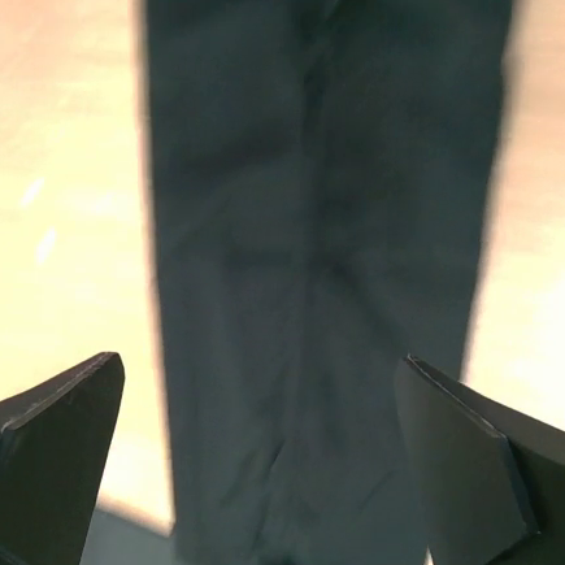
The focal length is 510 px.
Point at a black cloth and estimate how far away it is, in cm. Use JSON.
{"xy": [324, 125], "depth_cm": 29.0}
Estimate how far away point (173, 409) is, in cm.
38.8
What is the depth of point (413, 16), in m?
0.257
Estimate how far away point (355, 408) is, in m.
0.330
